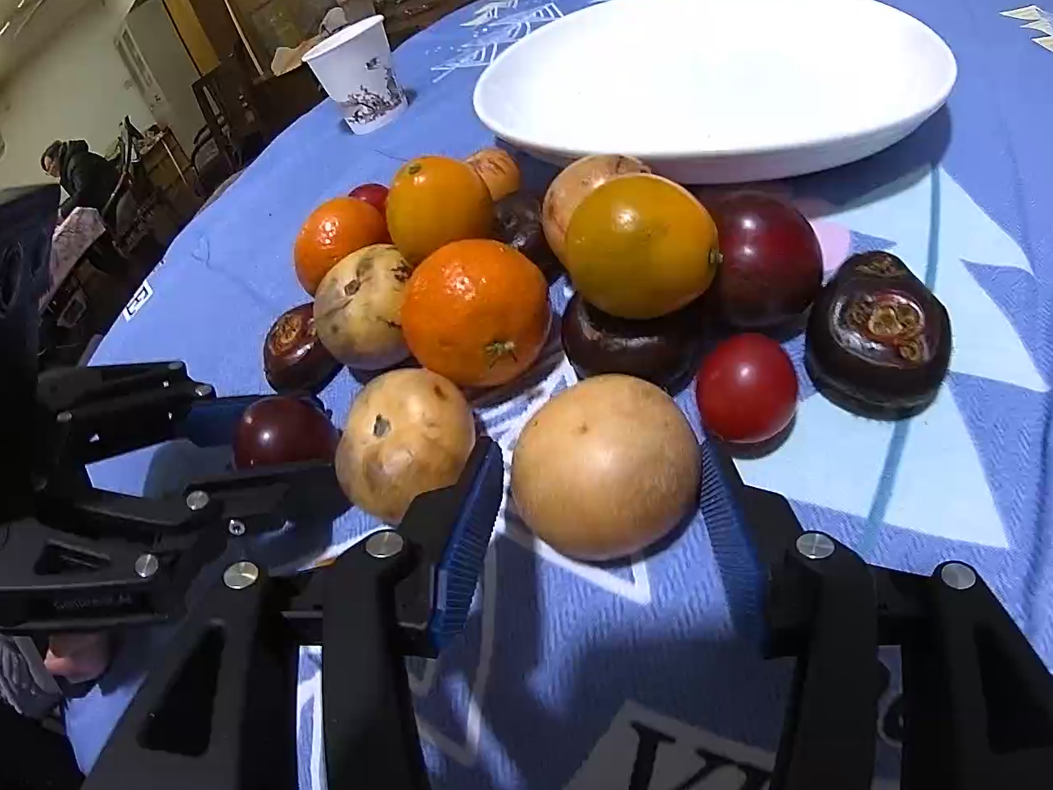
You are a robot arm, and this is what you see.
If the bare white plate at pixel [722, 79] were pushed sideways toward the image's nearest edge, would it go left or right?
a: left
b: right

b

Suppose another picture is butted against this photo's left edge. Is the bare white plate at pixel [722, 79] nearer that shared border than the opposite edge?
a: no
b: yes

a

